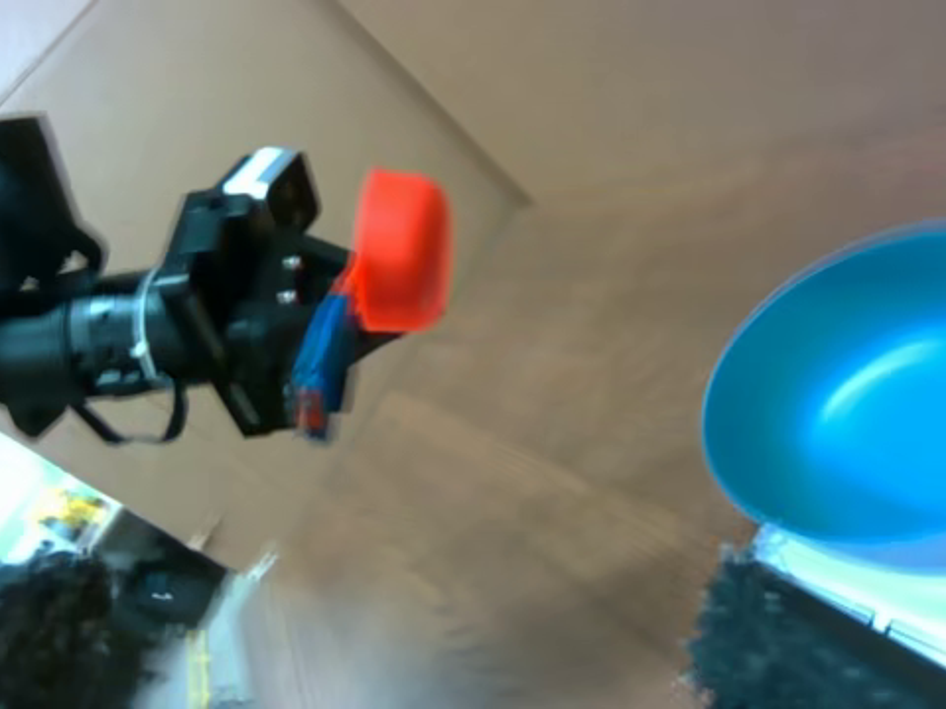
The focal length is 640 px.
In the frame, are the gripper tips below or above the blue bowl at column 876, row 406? below
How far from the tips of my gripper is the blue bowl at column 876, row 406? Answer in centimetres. 34.8 cm
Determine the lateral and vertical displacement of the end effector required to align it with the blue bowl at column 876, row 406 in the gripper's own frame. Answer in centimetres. right by 24.7 cm and down by 9.6 cm
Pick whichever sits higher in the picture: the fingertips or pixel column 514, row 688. the fingertips
